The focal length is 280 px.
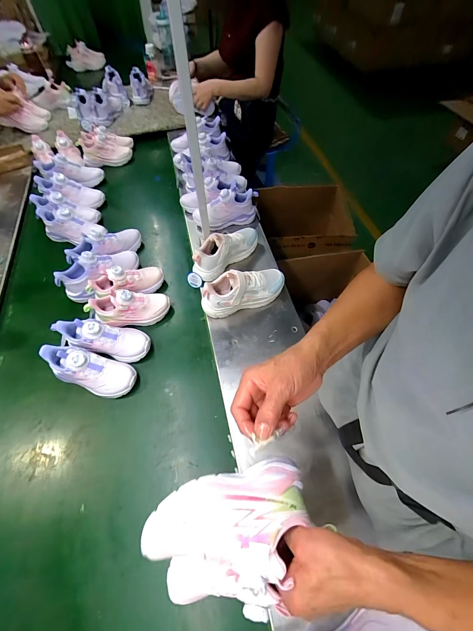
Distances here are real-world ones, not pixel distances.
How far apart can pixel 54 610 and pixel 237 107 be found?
164.6 centimetres

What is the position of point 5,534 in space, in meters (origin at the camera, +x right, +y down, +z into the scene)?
(-0.429, 0.408, 0.514)

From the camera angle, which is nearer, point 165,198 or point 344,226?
point 165,198

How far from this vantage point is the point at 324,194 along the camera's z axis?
4.654ft

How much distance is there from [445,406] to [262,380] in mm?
177

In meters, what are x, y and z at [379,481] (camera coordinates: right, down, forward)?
(0.212, 0.246, 0.410)

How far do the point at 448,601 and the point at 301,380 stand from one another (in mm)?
221

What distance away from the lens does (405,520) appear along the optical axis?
39.8 centimetres

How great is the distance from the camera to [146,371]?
69.0cm

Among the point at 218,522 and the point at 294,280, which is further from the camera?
the point at 294,280

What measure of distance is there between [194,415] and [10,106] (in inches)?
60.87

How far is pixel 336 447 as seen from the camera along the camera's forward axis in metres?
0.778

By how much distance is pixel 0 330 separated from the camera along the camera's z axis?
2.478 ft

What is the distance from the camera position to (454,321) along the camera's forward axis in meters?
0.242

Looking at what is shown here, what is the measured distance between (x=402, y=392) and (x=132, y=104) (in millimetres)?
1769

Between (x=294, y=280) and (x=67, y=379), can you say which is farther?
(x=294, y=280)

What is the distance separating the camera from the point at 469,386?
226 millimetres

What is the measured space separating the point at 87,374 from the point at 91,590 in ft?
1.245

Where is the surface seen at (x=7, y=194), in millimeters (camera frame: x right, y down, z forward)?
(-977, -516, 1179)

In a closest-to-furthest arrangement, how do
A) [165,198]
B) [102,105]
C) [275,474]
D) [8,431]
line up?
[275,474] < [8,431] < [165,198] < [102,105]

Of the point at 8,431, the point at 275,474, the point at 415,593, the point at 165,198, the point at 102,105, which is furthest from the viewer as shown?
the point at 102,105

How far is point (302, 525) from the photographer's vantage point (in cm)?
30.3

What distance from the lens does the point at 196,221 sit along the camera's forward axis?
0.928 metres
